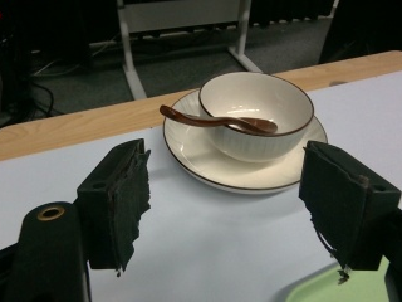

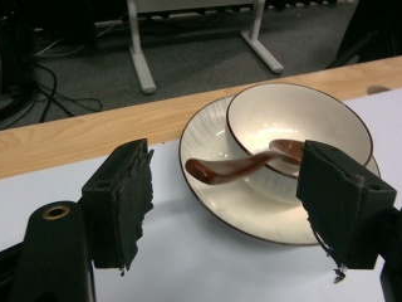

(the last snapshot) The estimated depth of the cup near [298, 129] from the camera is 10.2 inches.
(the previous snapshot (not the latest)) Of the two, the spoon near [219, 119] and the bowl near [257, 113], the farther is the bowl.
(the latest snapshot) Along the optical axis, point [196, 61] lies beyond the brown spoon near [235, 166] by 57.4 inches.
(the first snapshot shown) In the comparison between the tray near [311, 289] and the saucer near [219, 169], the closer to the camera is the tray.
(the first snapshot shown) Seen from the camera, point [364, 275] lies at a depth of 8.6 inches.
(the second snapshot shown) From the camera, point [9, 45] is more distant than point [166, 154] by 32.4 inches.
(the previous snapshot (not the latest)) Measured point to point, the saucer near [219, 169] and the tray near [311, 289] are 5.4 inches apart.
